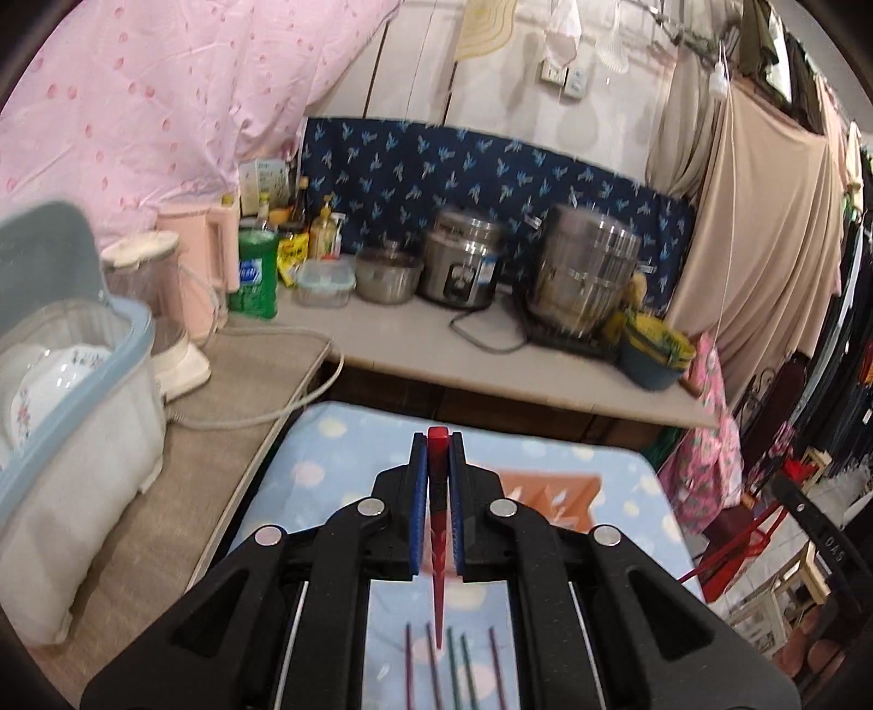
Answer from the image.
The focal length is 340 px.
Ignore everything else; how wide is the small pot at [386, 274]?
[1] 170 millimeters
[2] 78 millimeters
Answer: [1] 170 millimeters
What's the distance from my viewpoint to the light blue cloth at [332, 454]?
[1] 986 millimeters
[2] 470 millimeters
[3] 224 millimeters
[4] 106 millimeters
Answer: [2] 470 millimeters
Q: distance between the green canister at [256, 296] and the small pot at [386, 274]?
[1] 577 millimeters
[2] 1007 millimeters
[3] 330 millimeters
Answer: [3] 330 millimeters
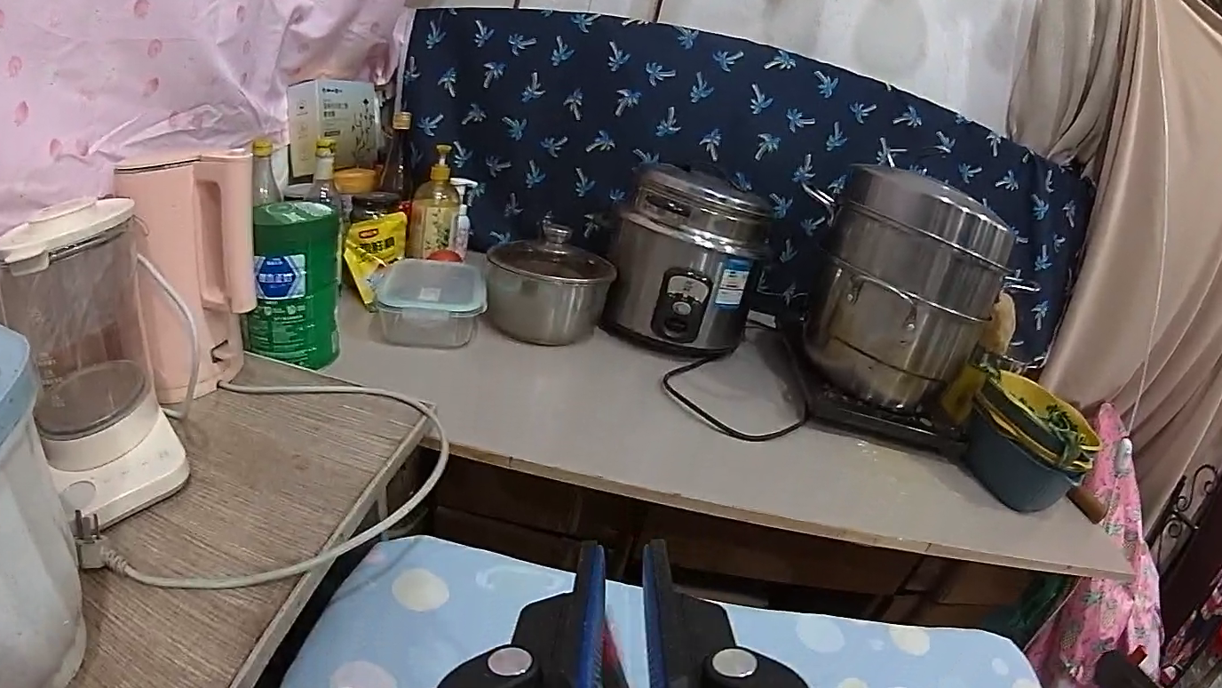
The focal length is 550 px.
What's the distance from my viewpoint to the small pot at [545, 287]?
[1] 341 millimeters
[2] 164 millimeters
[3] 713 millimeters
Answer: [3] 713 millimeters
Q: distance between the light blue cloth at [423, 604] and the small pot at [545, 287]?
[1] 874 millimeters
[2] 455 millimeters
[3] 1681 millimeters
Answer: [2] 455 millimeters
